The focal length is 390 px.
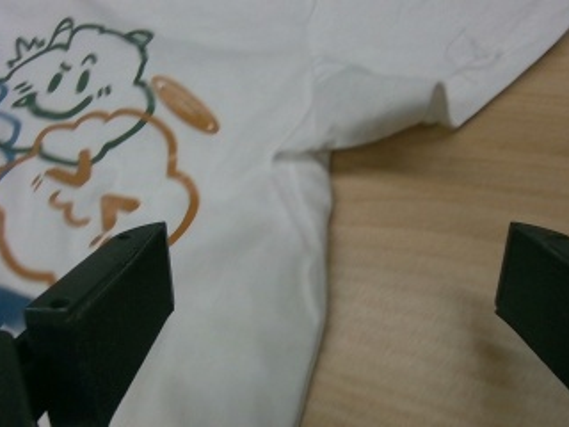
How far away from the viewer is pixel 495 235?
121 millimetres

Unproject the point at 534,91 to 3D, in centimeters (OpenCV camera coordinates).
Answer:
(9.6, -4.7, 14.4)

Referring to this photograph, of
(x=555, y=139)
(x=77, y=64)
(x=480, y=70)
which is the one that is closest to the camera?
(x=555, y=139)

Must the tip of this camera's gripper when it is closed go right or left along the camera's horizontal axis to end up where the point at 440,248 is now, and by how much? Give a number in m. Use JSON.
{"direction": "right", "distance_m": 0.037}

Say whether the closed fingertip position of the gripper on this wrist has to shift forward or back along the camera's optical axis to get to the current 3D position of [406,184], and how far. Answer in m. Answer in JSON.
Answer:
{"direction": "forward", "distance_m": 0.025}

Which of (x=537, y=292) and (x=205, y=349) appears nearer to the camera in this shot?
(x=537, y=292)

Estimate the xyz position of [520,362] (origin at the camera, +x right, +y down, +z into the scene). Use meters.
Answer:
(0.066, 0.041, 0.104)

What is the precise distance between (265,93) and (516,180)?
10.7 centimetres

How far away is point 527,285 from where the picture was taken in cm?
8.0

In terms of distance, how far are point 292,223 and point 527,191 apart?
0.265 feet

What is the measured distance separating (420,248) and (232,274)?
0.211 ft

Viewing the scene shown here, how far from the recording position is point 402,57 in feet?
0.543

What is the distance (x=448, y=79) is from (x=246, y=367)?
134 mm

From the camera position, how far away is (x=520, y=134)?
13.6 centimetres

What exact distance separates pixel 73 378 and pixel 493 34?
0.619 ft

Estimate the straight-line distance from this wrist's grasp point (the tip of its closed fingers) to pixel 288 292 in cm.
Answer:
2.7

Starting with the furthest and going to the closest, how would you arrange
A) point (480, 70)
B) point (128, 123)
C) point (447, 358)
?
point (128, 123) > point (480, 70) > point (447, 358)

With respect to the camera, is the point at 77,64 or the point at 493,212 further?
the point at 77,64

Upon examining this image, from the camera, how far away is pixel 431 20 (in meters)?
0.173

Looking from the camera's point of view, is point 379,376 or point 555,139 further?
point 555,139

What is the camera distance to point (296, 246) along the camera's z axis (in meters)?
0.135

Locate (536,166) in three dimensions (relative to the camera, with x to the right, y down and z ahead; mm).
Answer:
(87, -16, 129)

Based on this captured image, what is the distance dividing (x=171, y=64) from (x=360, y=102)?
10.1 centimetres

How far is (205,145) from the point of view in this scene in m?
0.166

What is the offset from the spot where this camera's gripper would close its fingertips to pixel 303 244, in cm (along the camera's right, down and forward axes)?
(-0.7, 0.2, 2.3)

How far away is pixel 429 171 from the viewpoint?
0.450 ft

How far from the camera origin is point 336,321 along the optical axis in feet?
0.394
